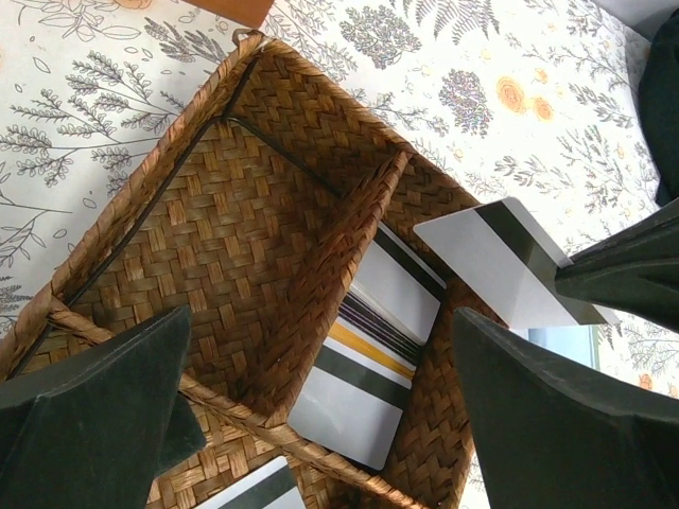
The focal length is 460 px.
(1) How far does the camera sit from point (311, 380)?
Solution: From where the picture was taken, point (311, 380) is about 0.243 metres away.
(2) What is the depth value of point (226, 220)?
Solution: The camera is separated from point (226, 220) by 0.258 metres.
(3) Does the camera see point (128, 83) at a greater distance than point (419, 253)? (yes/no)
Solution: No.
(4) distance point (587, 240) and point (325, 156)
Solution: Taking depth into account, point (587, 240) and point (325, 156) are 0.284 metres apart.
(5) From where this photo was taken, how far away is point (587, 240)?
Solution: Looking through the camera, point (587, 240) is about 0.422 metres away.
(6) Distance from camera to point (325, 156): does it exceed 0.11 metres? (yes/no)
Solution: Yes.
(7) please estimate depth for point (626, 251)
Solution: Point (626, 251) appears at a camera distance of 0.156 metres.
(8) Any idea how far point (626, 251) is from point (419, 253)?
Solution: From point (626, 251) to point (419, 253) it is 0.162 metres.
